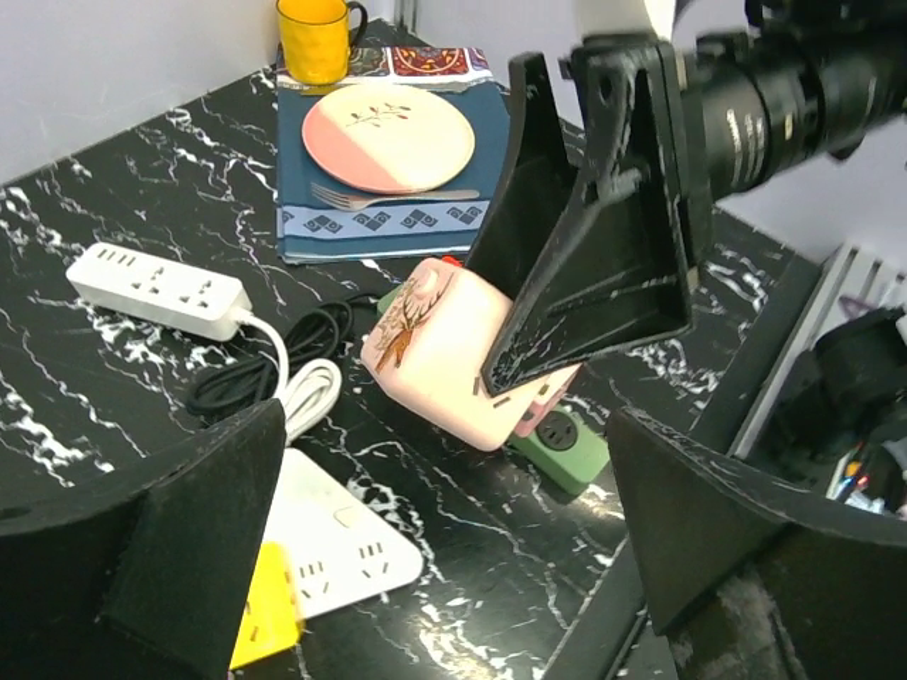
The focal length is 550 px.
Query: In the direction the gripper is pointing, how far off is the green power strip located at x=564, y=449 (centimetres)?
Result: 14.9
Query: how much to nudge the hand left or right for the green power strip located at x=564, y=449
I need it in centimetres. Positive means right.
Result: +9.1
